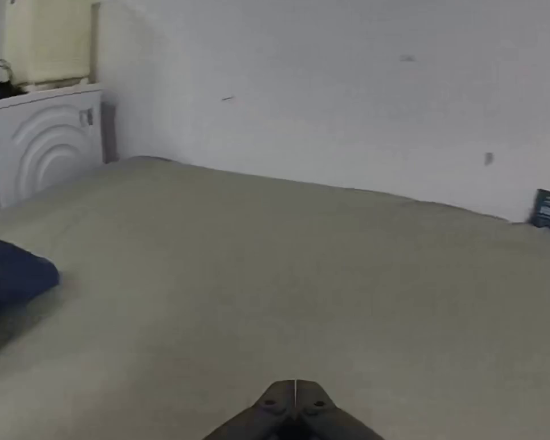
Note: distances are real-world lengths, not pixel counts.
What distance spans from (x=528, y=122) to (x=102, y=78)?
182.4cm

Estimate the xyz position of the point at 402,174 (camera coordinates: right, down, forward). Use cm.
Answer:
(43.9, -16.5, 106.4)

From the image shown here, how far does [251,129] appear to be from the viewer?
3.969 ft

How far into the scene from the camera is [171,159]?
4.562 feet

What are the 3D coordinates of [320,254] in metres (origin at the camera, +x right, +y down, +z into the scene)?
(0.087, 0.067, 0.620)

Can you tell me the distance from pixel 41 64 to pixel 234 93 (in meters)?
0.86

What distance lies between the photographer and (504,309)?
45.6 centimetres

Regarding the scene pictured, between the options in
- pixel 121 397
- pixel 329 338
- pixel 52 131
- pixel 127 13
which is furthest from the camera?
pixel 127 13

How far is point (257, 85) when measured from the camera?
1.14 metres

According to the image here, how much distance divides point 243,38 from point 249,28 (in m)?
0.05

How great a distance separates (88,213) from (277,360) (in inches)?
26.09

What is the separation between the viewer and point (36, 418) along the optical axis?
25.1 cm

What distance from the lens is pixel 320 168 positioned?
1166 millimetres

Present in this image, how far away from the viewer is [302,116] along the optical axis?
112.4cm

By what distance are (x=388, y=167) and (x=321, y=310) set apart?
76.4 cm

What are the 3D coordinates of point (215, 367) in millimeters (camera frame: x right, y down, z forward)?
(-73, 173, 355)

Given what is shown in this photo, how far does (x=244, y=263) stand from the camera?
0.58m

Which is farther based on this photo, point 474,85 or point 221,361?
point 474,85

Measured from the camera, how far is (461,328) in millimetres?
419

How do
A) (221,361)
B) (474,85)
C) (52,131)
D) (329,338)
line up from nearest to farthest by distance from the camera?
(221,361) < (329,338) < (474,85) < (52,131)

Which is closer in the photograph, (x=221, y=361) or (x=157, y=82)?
(x=221, y=361)

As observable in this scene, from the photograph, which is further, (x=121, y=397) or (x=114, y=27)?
(x=114, y=27)

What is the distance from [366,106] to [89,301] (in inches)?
38.59
